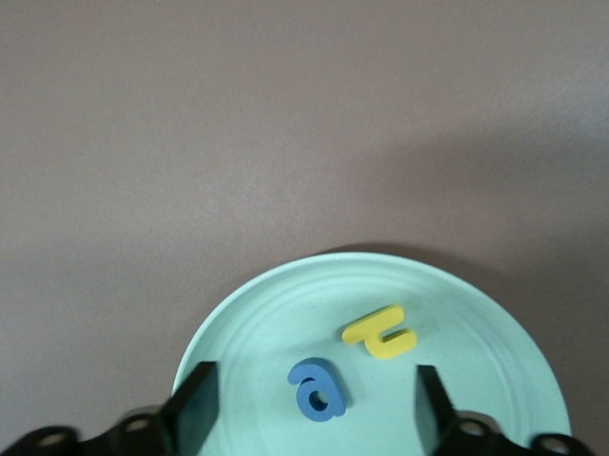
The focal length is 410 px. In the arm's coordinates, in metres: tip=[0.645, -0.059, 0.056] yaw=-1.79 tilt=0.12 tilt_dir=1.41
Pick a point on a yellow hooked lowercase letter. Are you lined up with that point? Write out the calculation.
Yellow hooked lowercase letter: pixel (379, 329)
Spot straight below the gripper: (336, 341)
Gap right in the picture ~ 0.023 m
Gap up in the picture ~ 0.010 m
Picture right, in the arm's axes = (cos(yaw), sin(yaw)) = (cos(-1.79), sin(-1.79)) = (-0.217, -0.976)
Picture up, in the arm's axes = (-sin(yaw), cos(yaw)) = (0.976, -0.217)
Move = gap right * picture right + gap up * picture up = 0.023 * (-0.217, -0.976) + 0.010 * (0.976, -0.217) = (0.005, -0.025) m
Goal = tip + move = (0.645, -0.059) + (0.005, -0.025) = (0.650, -0.084) m
Length of the move = sqrt(0.005**2 + (-0.025)**2) = 0.025 m
Lined up (within 0.02 m)? 0.025 >= 0.02, so no
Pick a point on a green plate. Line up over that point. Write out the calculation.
Green plate: pixel (477, 360)
Spot straight below the gripper: (336, 341)
Gap right in the picture ~ 0.073 m
Gap up in the picture ~ -0.007 m
Picture right, in the arm's axes = (cos(yaw), sin(yaw)) = (cos(-1.79), sin(-1.79)) = (-0.217, -0.976)
Picture up, in the arm's axes = (-sin(yaw), cos(yaw)) = (0.976, -0.217)
Move = gap right * picture right + gap up * picture up = 0.073 * (-0.217, -0.976) + (-0.007) * (0.976, -0.217) = (-0.023, -0.070) m
Goal = tip + move = (0.645, -0.059) + (-0.023, -0.070) = (0.622, -0.129) m
Length of the move = sqrt((-0.023)**2 + (-0.070)**2) = 0.074 m
Lined up to begin with (within 0.02 m)? 0.074 >= 0.02, so no
